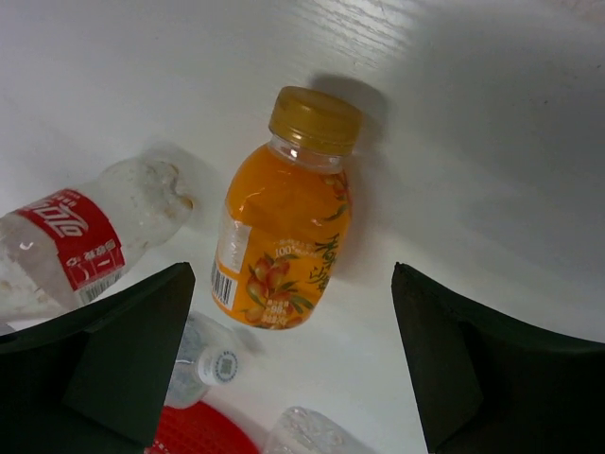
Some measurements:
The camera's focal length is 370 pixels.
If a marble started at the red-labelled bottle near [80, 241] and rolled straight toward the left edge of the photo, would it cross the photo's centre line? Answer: no
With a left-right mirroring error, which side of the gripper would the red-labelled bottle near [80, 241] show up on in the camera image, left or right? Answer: right
